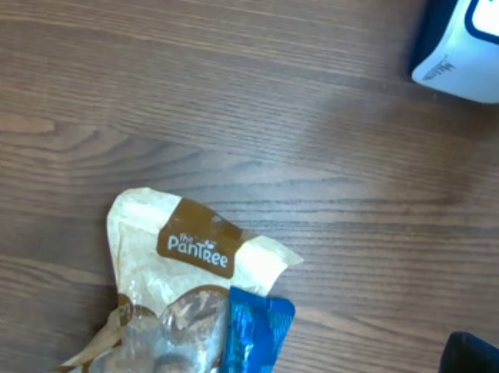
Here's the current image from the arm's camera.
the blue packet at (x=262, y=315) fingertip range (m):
0.297
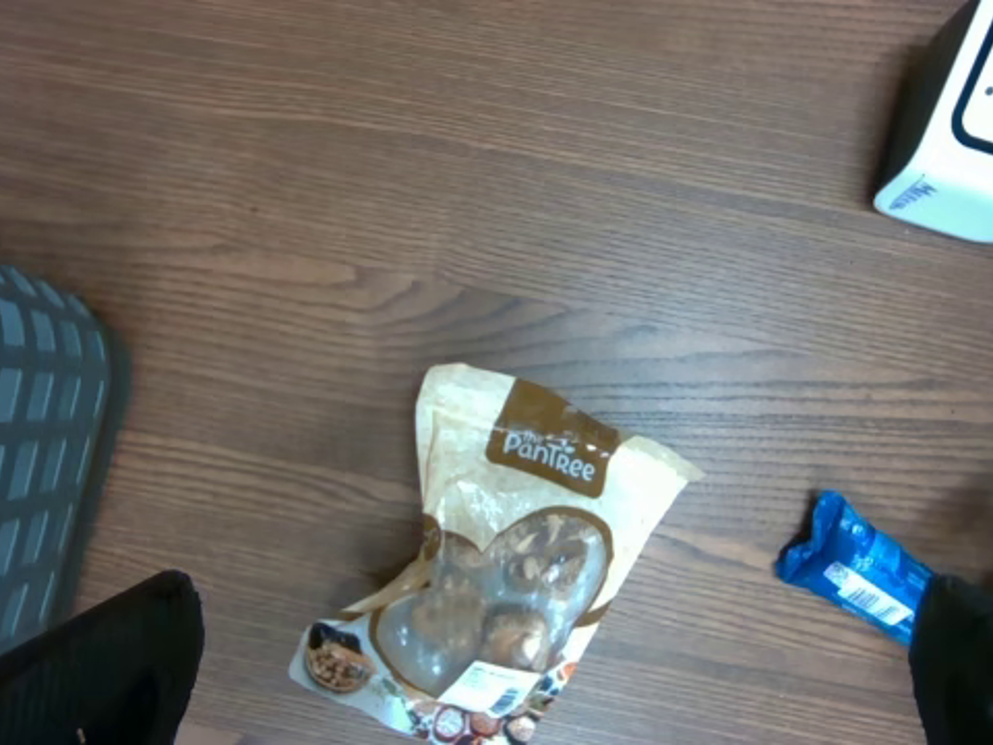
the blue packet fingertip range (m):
0.338
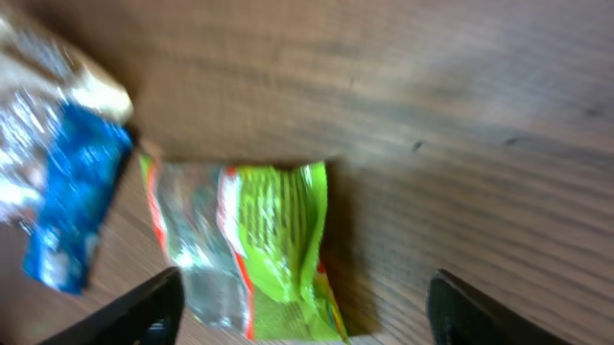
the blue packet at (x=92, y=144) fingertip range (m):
0.227
